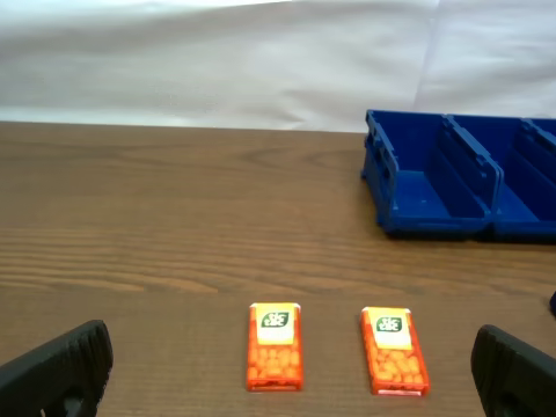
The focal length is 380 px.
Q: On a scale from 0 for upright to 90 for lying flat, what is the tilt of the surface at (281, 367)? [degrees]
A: 81
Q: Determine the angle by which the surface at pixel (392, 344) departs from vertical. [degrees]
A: 88
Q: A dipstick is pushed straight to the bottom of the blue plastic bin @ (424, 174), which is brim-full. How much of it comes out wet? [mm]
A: 80
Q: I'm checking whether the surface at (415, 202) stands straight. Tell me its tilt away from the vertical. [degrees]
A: 89
